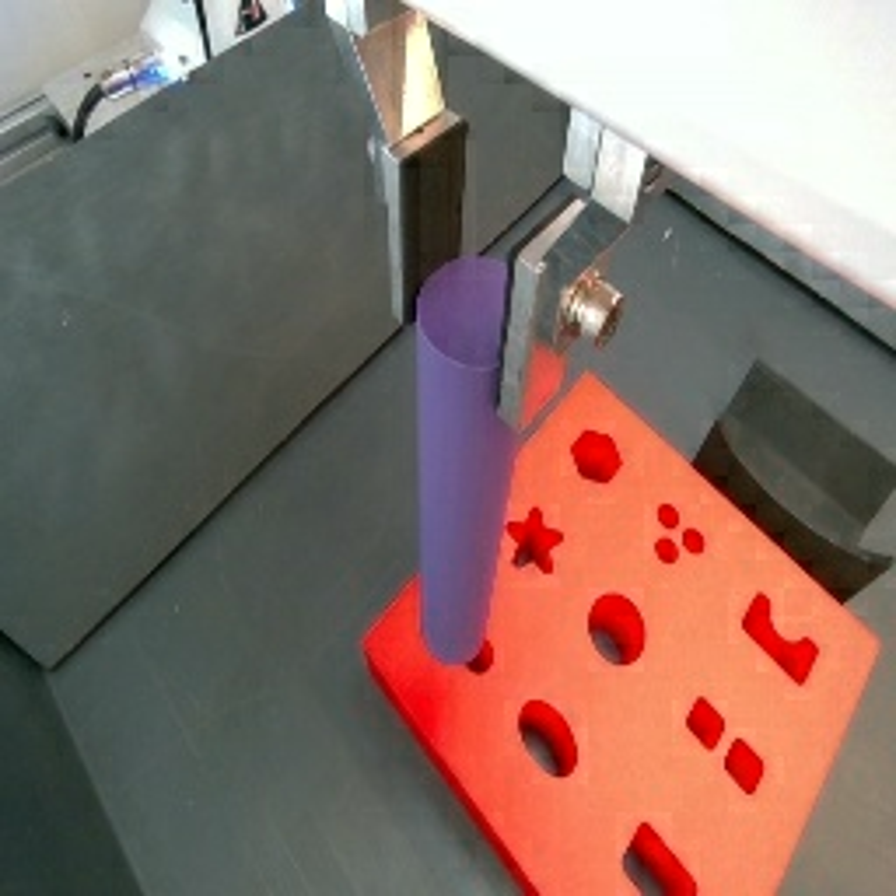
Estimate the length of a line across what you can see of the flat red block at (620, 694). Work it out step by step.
Physical size ≈ 23.1 cm
Edge pixels: (490, 836), (766, 538)
Size in the image = √((766 − 490)² + (836 − 538)²) = 406 px
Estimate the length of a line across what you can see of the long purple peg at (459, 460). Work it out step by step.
Physical size ≈ 3.1 cm
Edge pixels: (418, 460), (512, 460)
Size in the image = 512 − 418 = 94 px
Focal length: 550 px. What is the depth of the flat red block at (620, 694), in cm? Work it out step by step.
Distance from the camera = focal length × physical size ÷ size in the image = 550 × 23.1 ÷ 406 = 31.3 cm
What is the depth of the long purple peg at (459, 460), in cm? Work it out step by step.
Distance from the camera = focal length × physical size ÷ size in the image = 550 × 3.1 ÷ 94 = 18.1 cm
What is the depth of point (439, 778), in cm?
34.8
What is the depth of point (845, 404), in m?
0.469
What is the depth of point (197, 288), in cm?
40.1
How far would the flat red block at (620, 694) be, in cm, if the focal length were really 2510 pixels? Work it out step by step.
Distance from the camera = focal length × physical size ÷ size in the image = 2510 × 23.1 ÷ 406 = 142.8 cm
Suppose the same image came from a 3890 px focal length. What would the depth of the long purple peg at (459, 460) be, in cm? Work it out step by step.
Distance from the camera = focal length × physical size ÷ size in the image = 3890 × 3.1 ÷ 94 = 128.3 cm
